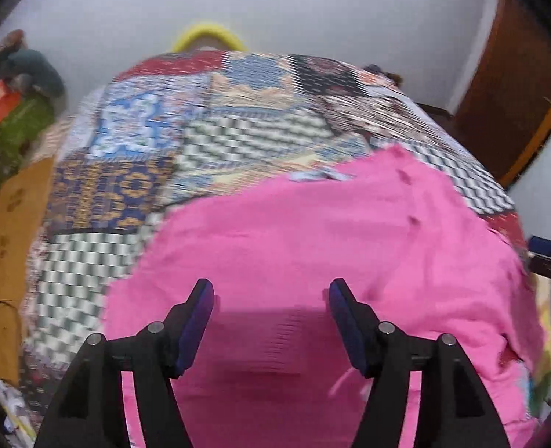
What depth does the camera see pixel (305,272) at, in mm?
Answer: roughly 134 millimetres
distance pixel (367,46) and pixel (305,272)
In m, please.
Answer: roughly 1.546 metres
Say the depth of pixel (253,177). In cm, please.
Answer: roughly 23.3 centimetres
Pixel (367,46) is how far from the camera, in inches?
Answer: roughly 39.6 inches
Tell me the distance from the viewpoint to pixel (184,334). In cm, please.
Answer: roughly 7.2 centimetres
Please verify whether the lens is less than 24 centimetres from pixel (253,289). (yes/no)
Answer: yes
